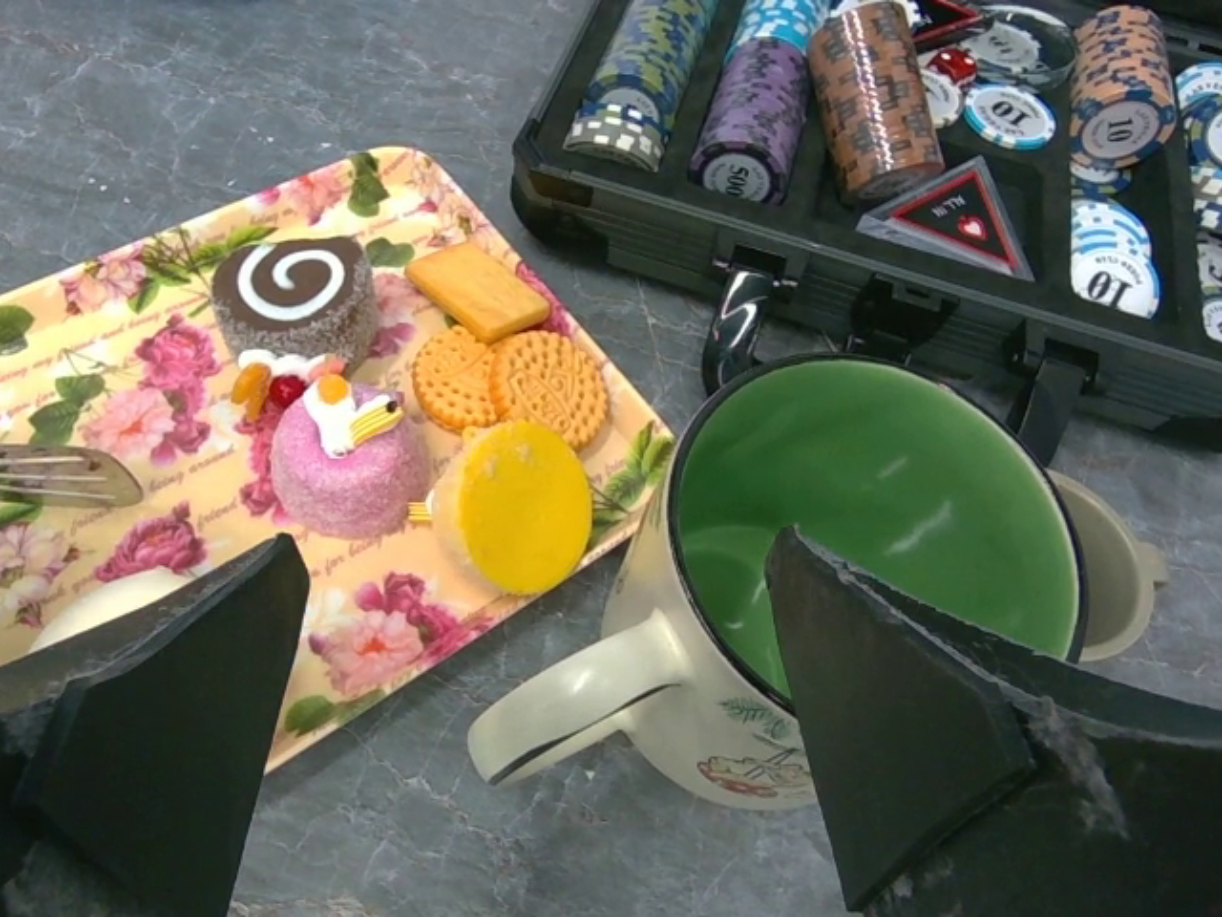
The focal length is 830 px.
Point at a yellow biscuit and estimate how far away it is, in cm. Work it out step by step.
Position in the image: (545, 383)
Endpoints: (493, 361), (608, 409)
Apparent size = sqrt((608 - 493)**2 + (409 - 361)**2) = 125 px
Actual size ~ 4.7 cm
Distance = focal length * actual size / apparent size = 830 * 4.7 / 125 = 31.2 cm
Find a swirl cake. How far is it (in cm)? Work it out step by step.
Position in the image: (293, 287)
Endpoints: (212, 302), (375, 302)
Apparent size = 375 - 212 = 163 px
Actual size ~ 5.7 cm
Distance = focal length * actual size / apparent size = 830 * 5.7 / 163 = 29.0 cm
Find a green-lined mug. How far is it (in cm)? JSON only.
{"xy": [837, 447], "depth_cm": 24.5}
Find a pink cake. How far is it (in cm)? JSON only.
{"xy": [348, 495], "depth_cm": 27.3}
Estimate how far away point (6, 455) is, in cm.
29.1
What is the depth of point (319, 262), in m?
0.31
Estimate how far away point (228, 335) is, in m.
0.30
